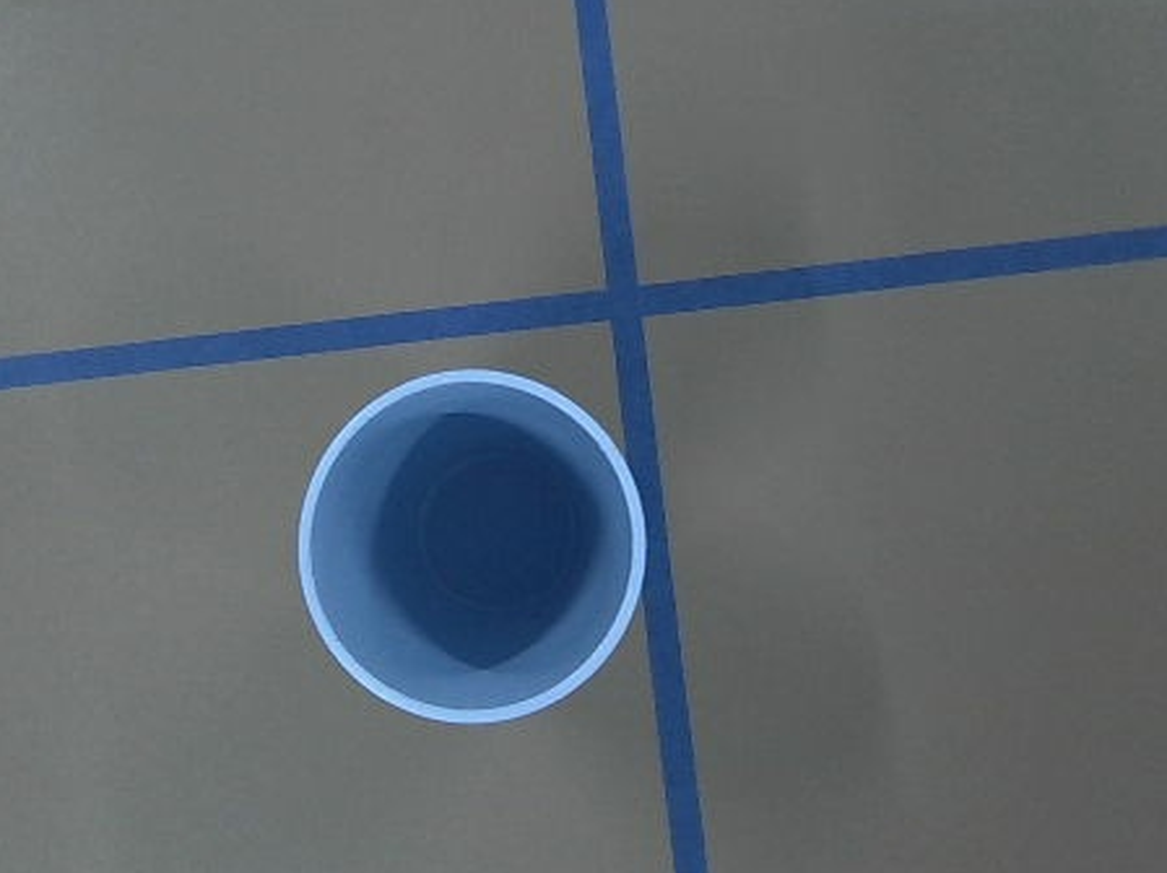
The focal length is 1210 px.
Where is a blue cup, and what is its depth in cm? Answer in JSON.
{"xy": [471, 510], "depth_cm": 37.8}
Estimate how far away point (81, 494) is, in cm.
38.7
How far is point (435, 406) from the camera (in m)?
0.301
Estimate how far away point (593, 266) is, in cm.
38.7
